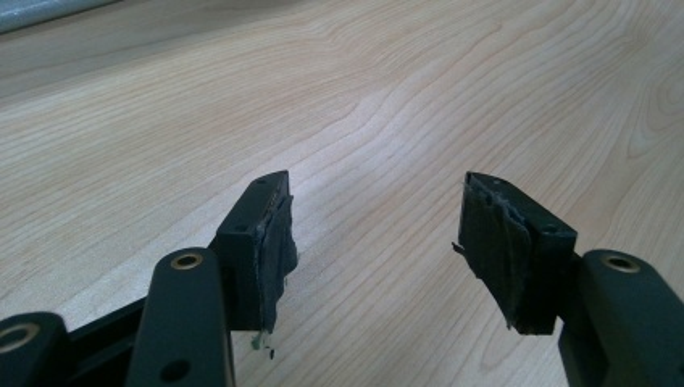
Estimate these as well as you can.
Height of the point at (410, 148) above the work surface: 0 centimetres
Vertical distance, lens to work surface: 14 centimetres
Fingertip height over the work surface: 5 centimetres
